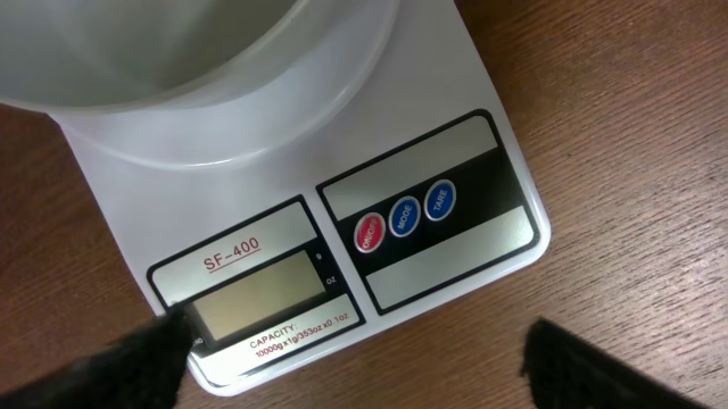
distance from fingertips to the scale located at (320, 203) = 6 cm
